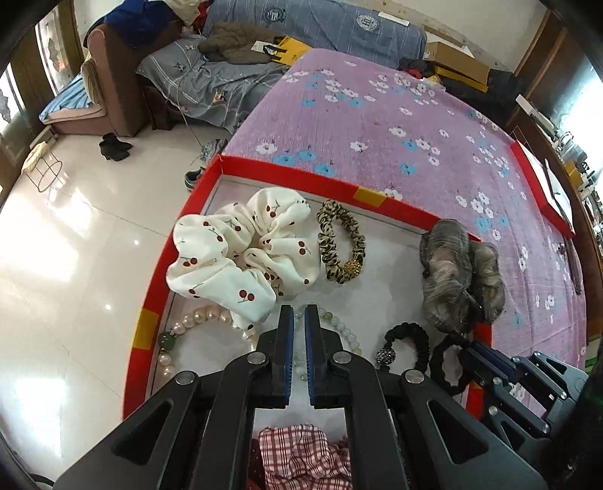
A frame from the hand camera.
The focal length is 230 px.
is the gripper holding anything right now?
no, its jaws don't seem to be gripping anything, they're just over the tray.

What is the distance between the camera and pixel <339, 145> (inches)?
9.5

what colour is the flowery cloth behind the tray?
it's light purple with white and blue flowers.

how far away is pixel <447, 143> from the red-rimmed tray located at <301, 178>
(in inches)
11.9

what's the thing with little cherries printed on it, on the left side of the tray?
it's a big fabric hair scrunchie.

Estimate the real-world distance between pixel <339, 145> and pixel <258, 170>. (in inches)
4.6

The red-rimmed tray located at <301, 178> is how far from the camera (inches)?
6.9

